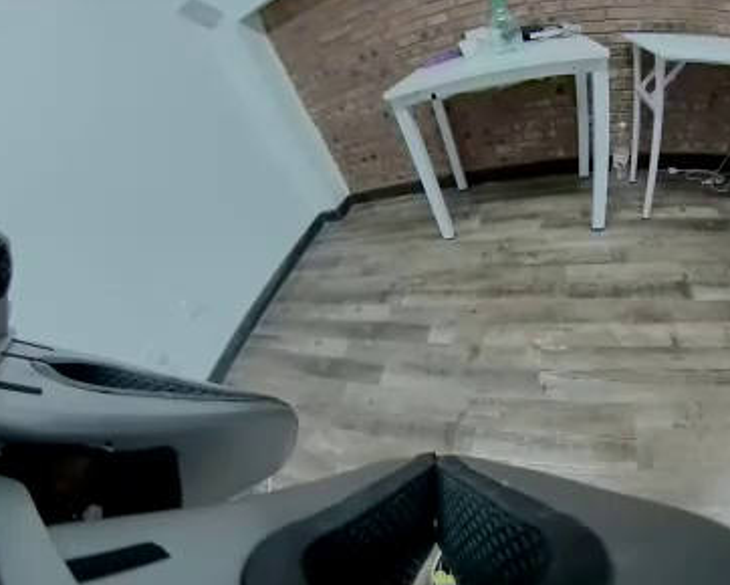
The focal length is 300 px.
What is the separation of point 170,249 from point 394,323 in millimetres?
1107

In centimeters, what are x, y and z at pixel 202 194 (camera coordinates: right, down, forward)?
(-84.5, -49.8, 151.2)

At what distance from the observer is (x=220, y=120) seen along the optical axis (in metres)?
1.55

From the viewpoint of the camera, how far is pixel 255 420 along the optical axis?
9.6 centimetres

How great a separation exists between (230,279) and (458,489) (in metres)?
1.76

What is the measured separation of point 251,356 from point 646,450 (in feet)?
5.60

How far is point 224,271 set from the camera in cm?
162.9

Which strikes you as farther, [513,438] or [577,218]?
[577,218]

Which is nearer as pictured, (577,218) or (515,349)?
(515,349)

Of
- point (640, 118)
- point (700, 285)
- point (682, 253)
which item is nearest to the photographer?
point (700, 285)

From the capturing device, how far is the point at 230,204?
1.65 m

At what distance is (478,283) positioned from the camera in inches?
47.31

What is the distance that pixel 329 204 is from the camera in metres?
2.15

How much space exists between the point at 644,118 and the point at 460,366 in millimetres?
1569

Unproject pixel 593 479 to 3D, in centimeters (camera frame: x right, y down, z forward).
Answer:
(56.6, 48.7, 55.3)

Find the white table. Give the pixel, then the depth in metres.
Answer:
[499,65], 0.819 metres

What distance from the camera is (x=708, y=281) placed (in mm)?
668

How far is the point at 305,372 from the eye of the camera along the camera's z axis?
1323 millimetres
